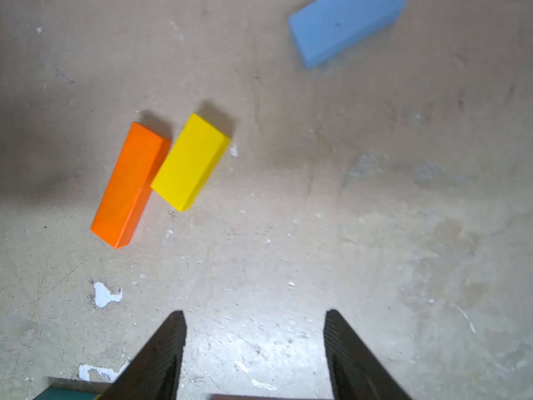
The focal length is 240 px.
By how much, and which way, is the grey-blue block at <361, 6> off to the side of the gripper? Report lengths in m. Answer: right by 0.063
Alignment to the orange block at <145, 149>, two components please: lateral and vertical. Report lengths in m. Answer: left by 0.080, up by 0.035
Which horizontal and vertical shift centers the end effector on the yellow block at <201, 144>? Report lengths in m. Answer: left by 0.036, up by 0.041
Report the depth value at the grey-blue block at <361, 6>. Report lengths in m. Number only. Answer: 0.137
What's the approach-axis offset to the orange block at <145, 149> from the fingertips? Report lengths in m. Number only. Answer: 0.106
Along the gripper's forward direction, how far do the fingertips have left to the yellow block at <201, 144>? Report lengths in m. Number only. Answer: 0.097
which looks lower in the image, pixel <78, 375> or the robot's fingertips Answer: pixel <78, 375>
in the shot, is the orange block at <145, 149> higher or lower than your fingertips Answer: higher
